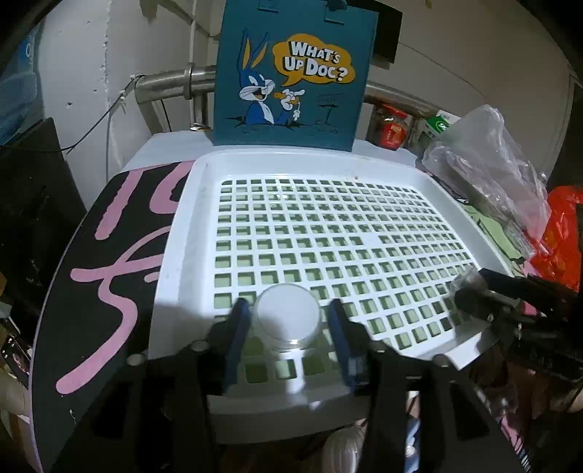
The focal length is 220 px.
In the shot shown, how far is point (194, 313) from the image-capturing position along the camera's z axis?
11.9 cm

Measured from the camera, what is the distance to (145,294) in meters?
0.135

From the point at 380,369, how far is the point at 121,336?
0.151 m

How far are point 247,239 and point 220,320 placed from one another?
0.069 meters

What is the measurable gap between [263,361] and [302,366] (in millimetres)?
22

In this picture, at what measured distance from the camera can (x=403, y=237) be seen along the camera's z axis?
20.1cm

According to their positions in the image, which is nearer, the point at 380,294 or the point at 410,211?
the point at 380,294

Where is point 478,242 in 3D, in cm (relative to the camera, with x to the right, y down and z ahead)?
(22.3, -0.4, 19.4)

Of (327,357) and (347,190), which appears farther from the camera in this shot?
(347,190)

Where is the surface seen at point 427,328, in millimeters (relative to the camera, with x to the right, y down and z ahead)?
(100, 60, 132)

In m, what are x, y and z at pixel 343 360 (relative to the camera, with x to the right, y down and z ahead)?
(0.021, 0.045, 0.078)

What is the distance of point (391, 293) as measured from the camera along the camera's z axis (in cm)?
15.2

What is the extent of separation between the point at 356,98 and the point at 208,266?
0.374m

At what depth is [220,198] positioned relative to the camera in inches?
8.14

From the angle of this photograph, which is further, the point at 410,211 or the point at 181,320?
the point at 410,211

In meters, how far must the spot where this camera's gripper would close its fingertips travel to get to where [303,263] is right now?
0.041

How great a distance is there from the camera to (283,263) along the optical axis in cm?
16.0

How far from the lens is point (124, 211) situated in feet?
0.630

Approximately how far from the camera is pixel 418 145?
0.464 m

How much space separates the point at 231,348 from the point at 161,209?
0.180m

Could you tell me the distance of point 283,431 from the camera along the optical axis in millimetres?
66

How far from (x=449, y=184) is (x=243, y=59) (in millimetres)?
436

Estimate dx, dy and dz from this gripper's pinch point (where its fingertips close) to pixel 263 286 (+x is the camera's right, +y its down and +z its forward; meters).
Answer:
(-0.016, -0.008, 0.014)

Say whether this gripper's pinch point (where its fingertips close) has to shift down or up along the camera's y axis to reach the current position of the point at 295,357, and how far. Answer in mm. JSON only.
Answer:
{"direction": "down", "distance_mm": 27}

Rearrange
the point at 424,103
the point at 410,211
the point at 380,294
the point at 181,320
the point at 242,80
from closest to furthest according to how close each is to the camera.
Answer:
the point at 181,320, the point at 380,294, the point at 410,211, the point at 242,80, the point at 424,103

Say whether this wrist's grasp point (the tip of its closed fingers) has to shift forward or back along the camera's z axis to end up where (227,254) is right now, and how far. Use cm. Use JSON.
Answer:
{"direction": "forward", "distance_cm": 2.9}

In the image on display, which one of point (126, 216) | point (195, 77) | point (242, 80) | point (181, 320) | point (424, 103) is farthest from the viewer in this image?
point (424, 103)
